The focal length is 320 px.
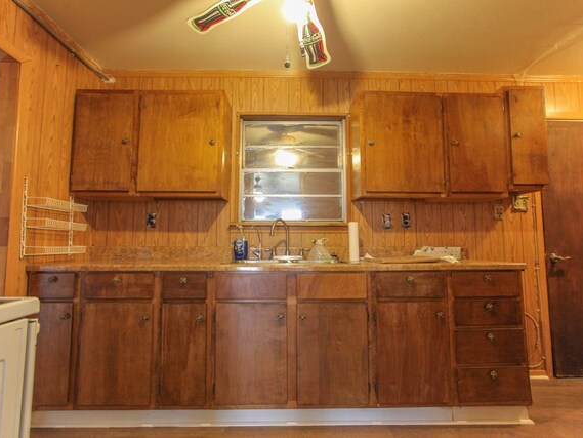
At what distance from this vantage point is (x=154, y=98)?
2.25 metres

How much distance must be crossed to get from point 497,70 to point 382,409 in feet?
9.03

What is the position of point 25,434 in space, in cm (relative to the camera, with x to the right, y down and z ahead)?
(-70, 57, 82)

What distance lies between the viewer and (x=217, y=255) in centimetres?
248

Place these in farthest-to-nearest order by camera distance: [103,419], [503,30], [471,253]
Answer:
1. [471,253]
2. [503,30]
3. [103,419]

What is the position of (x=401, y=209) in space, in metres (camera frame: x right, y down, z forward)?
(0.89, -0.07, 2.58)

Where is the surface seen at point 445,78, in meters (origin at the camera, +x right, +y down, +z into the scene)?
(1.29, -1.18, 2.69)

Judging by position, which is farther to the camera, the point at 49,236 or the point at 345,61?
the point at 345,61

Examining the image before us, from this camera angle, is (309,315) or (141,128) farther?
(141,128)

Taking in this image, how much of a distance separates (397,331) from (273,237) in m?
1.12

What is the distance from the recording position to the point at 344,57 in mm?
2448

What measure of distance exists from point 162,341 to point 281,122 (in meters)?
1.85

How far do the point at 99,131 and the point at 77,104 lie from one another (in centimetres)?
26

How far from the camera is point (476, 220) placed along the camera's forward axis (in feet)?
8.58

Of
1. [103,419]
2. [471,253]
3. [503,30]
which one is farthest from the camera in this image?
[471,253]

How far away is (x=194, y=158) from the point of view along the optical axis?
2.23 metres

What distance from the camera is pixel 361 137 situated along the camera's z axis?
2.32 metres

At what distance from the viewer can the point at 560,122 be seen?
271 cm

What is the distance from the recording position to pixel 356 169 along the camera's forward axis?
2439 millimetres

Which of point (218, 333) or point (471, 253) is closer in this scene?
point (218, 333)

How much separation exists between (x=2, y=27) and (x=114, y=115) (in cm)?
69

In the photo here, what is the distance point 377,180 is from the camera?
2.30m

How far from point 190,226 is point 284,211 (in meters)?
0.76
